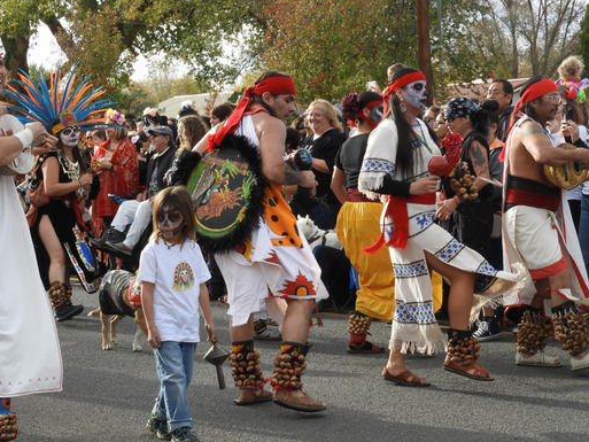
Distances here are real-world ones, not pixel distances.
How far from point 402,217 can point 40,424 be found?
2603 mm

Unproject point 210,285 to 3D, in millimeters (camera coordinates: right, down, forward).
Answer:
(-964, 740, 10238)

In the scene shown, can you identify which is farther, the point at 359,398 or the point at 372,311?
the point at 372,311

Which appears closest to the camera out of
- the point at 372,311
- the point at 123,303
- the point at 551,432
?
the point at 551,432

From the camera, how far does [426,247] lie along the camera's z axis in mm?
5848

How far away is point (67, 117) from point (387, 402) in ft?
8.93

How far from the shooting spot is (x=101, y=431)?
5144 mm

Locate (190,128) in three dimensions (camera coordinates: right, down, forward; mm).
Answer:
(-939, -836, 8003)

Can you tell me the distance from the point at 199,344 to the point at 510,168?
3074 mm

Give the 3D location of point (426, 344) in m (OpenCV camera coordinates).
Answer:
(0.87, 0.82, 5.86)

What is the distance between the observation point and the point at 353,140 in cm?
724

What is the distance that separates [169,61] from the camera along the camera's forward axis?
34545mm

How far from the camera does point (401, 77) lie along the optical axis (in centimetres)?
589

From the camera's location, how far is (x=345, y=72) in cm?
2054

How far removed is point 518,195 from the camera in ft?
20.8

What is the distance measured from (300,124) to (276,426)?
7.82 meters

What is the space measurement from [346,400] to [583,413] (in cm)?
145

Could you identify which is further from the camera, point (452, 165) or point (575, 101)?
point (575, 101)

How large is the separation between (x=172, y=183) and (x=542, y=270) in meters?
2.63

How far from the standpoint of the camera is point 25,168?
4403mm

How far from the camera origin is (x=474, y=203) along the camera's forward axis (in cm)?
773

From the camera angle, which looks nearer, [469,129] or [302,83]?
[469,129]

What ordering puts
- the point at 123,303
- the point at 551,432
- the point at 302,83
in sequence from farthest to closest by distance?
the point at 302,83 > the point at 123,303 > the point at 551,432
